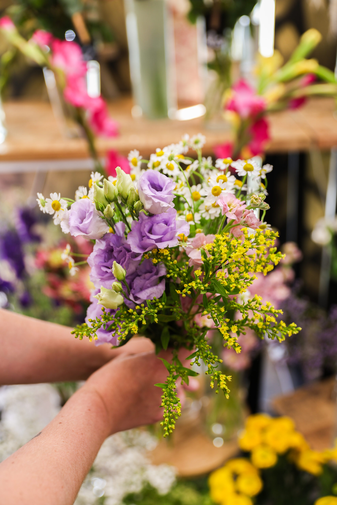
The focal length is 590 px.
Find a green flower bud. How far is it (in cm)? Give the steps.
Pixel: (123, 183)
Edges: (119, 166), (126, 199)
Apparent span = sqrt((126 - 119)**2 + (199 - 166)**2) = 34 px
Physical span ~ 3.6 cm
Distance = focal length * physical span / apparent span = 590 * 3.6 / 34 = 62.5 cm
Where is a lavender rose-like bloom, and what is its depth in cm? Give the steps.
Pixel: (111, 255)
Edges: (96, 287), (125, 224)
Apparent span = sqrt((125 - 96)**2 + (287 - 224)**2) = 69 px
Physical span ~ 7.9 cm
Distance = focal length * physical span / apparent span = 590 * 7.9 / 69 = 67.6 cm
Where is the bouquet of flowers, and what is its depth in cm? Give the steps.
Pixel: (175, 257)
Edges: (138, 152), (227, 396)
Apparent span = sqrt((227 - 138)**2 + (396 - 152)**2) = 260 px
Physical span ~ 29.6 cm
Distance = focal length * physical span / apparent span = 590 * 29.6 / 260 = 67.2 cm
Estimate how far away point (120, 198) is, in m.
0.662
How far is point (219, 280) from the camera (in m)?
0.656
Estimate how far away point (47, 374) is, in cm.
87.3
